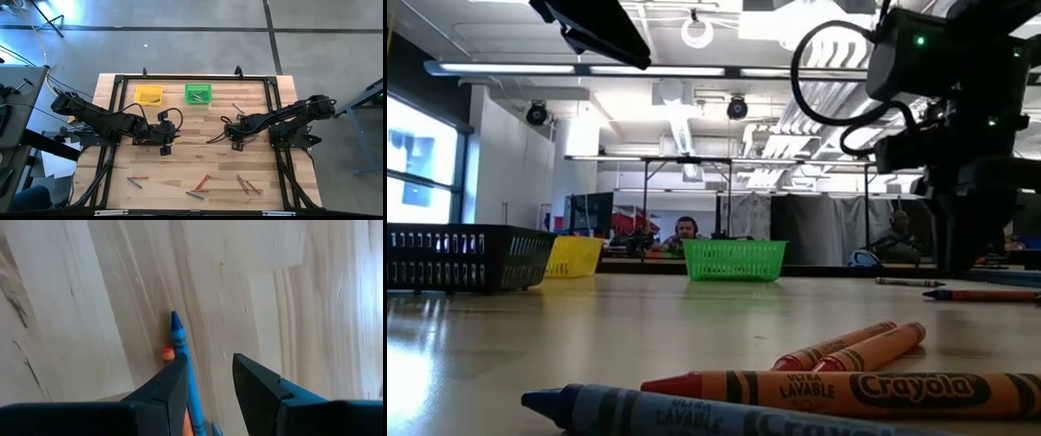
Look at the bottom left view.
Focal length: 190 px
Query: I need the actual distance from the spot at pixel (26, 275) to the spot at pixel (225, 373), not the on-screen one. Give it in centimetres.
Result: 13.5 cm.
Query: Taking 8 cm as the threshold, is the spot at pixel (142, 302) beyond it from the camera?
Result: Yes.
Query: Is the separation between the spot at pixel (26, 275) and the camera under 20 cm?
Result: Yes.
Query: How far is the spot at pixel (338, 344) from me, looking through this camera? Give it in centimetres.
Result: 14.1 cm.
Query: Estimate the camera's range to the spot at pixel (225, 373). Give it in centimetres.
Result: 13.4 cm.
